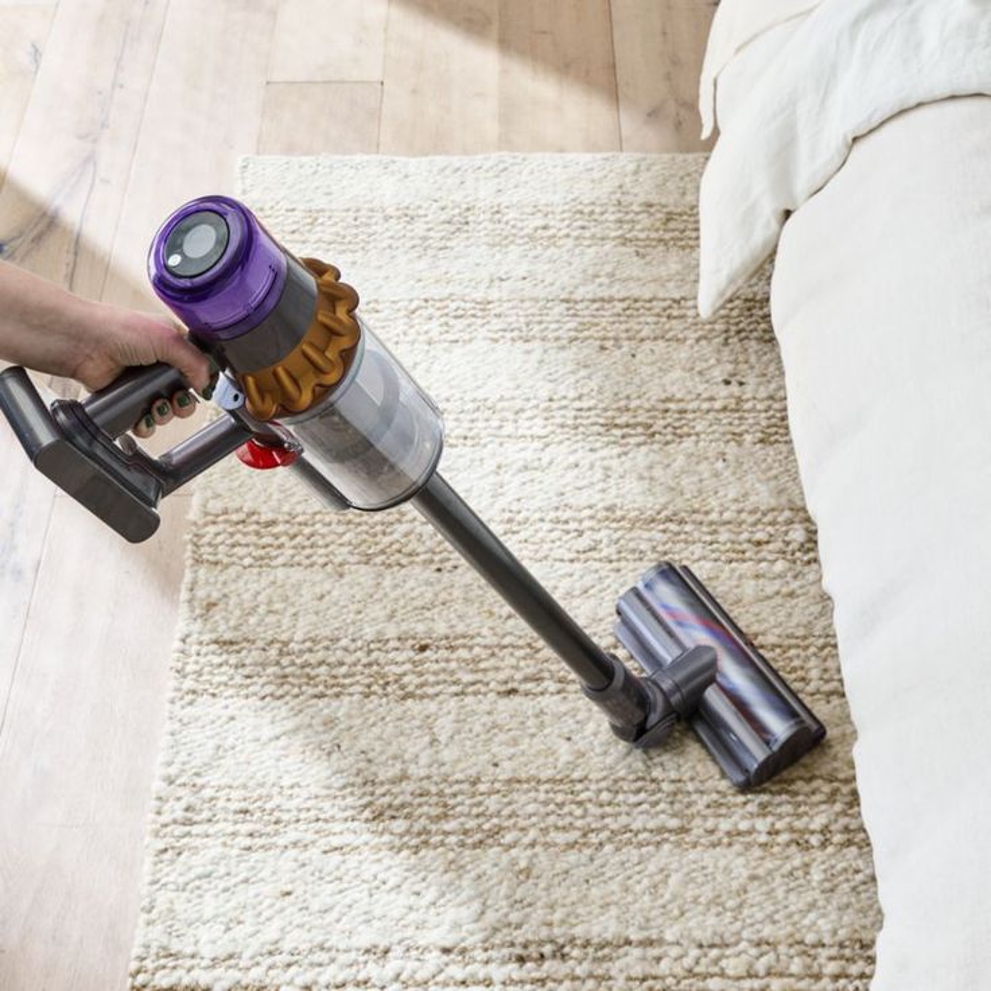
- the transparent dust canister or the woven rug at column 442, row 694 in front: the transparent dust canister
- the purple motor housing breadth: 0.11 metres
- the black handle grip at column 132, row 396 physical width: 0.04 metres
